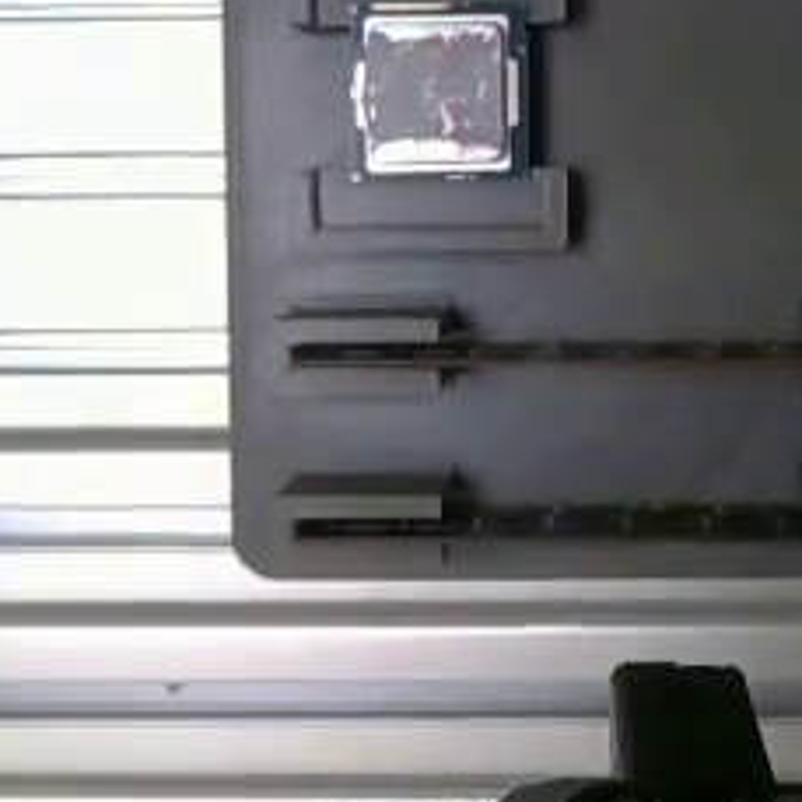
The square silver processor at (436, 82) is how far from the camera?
About 11.3 in

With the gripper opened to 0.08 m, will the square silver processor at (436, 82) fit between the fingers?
Yep

